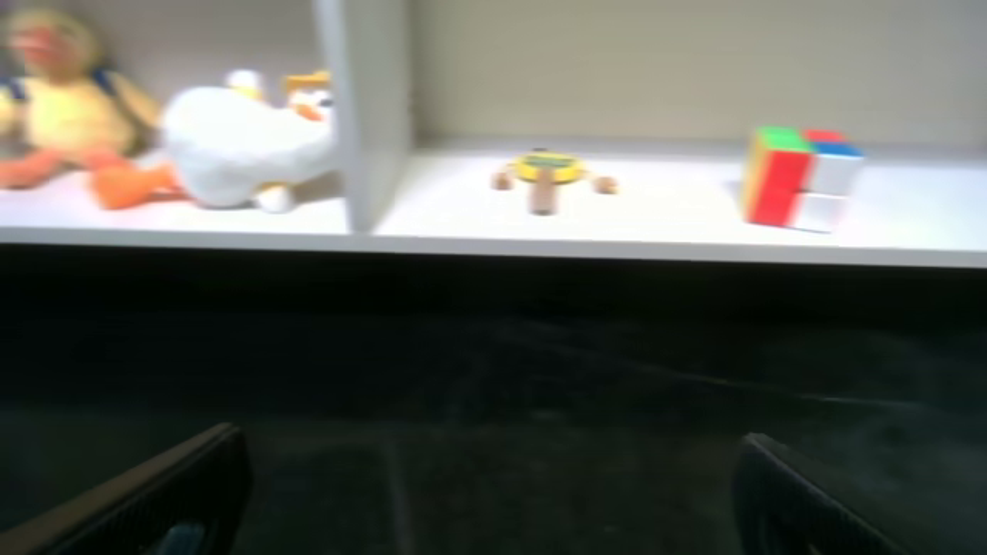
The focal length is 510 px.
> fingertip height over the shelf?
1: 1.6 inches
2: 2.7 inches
2: 2.7 inches
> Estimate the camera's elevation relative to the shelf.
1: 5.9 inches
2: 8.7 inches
1: 5.9 inches
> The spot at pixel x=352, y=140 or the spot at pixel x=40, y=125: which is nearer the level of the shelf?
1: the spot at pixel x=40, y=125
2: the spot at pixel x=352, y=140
1: the spot at pixel x=40, y=125
